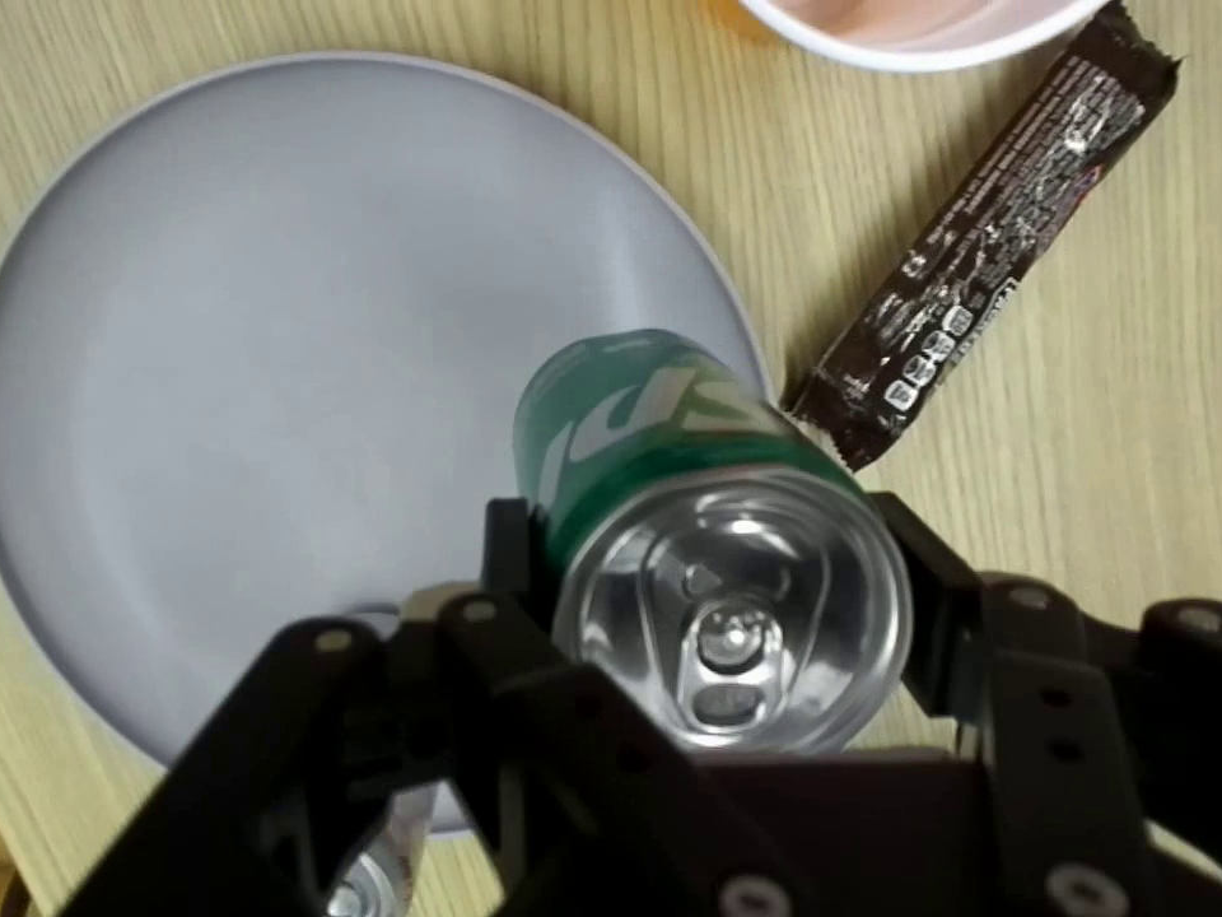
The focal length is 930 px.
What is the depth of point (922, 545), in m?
0.145
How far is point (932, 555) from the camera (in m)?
0.143
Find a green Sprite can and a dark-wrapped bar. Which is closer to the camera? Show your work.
Green Sprite can: pixel (712, 547), depth ≈ 14.0 cm
Dark-wrapped bar: pixel (987, 241), depth ≈ 25.5 cm
Depths: 14.0 < 25.5
Answer: green Sprite can
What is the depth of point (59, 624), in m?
0.326
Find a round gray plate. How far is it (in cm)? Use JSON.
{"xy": [311, 320], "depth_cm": 29.8}
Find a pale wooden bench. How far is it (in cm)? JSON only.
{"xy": [1202, 381], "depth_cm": 29.0}
